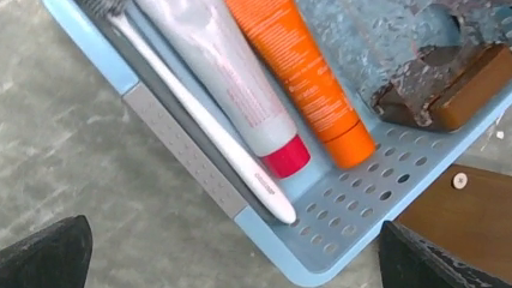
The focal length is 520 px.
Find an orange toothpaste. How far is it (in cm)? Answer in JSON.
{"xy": [293, 58], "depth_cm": 31.1}
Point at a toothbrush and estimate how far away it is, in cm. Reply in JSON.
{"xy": [191, 101], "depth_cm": 30.6}
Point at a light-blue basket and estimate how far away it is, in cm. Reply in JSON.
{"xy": [312, 252], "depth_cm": 29.9}
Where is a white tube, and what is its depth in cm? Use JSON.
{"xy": [209, 46], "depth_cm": 29.7}
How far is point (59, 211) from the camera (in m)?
0.311
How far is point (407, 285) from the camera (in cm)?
11.9
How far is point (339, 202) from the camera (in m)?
0.321
